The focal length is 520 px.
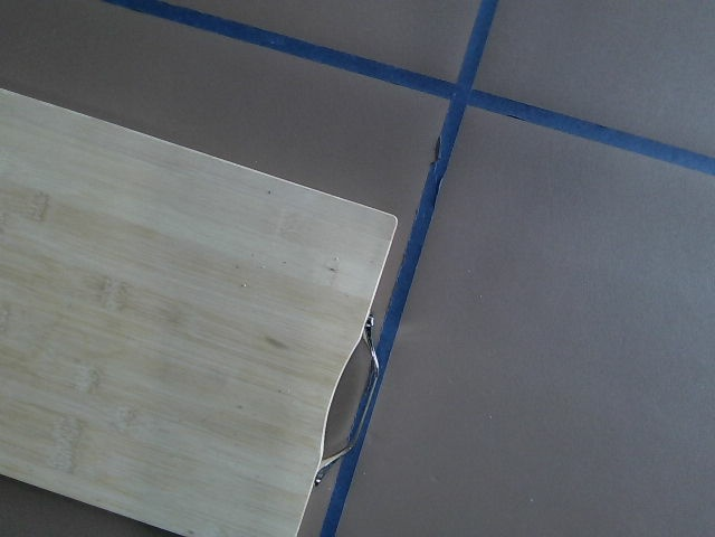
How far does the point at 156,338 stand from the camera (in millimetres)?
326

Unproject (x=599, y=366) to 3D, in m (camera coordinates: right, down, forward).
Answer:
(0.157, 0.065, 0.335)

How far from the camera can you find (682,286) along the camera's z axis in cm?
33.0

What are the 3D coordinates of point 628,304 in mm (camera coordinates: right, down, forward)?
(174, 25, 332)

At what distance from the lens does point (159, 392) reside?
0.327 metres

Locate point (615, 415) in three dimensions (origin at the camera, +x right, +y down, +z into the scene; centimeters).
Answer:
(16.8, 9.7, 33.6)

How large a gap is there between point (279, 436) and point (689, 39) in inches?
14.11

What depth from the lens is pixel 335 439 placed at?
33.8 cm

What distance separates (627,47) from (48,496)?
0.473m

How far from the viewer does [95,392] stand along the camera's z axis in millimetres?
328

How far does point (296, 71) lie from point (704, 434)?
354 mm

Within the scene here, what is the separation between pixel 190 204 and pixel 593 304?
0.265 meters

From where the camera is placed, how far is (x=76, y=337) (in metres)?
0.326

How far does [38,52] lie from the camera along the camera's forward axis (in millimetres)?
334

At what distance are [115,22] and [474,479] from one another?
0.379m

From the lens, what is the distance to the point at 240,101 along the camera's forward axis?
331 millimetres

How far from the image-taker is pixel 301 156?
1.089ft

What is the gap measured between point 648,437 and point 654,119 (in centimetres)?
20.5
